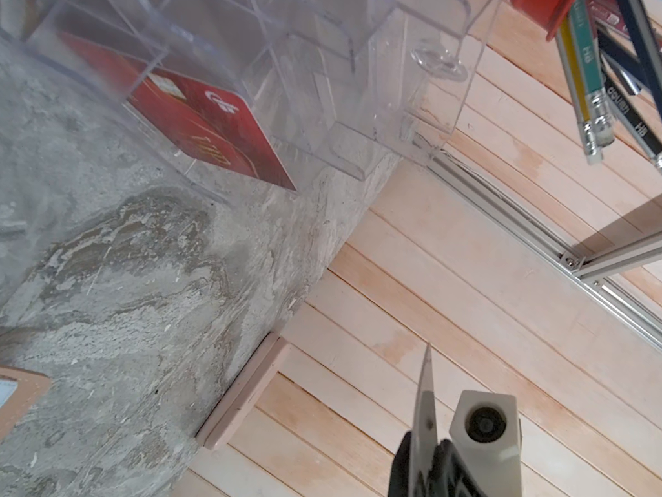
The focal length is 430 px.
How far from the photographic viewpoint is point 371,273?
78.4 cm

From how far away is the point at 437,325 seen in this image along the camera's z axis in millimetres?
759

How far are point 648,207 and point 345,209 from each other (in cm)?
41.0

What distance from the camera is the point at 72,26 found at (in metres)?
0.151

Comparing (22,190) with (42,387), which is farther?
(42,387)

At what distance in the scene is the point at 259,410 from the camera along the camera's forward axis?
756 millimetres

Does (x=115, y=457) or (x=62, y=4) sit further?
(x=115, y=457)

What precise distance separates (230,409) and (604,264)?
59.7 cm

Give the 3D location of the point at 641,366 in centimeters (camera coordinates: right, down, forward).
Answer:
(58.5, 20.6, 70.8)

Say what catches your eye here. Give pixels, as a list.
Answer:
- card (424, 402)

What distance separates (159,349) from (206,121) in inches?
8.42

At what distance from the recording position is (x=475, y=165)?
0.749 meters

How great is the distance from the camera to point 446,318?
0.759 m

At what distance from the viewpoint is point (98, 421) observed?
12.54 inches

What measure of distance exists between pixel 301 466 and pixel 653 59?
0.740 metres

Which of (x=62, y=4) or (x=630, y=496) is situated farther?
(x=630, y=496)

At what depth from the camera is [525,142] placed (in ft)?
2.005

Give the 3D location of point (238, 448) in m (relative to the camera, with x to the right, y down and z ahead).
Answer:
(-0.152, 0.320, 0.747)
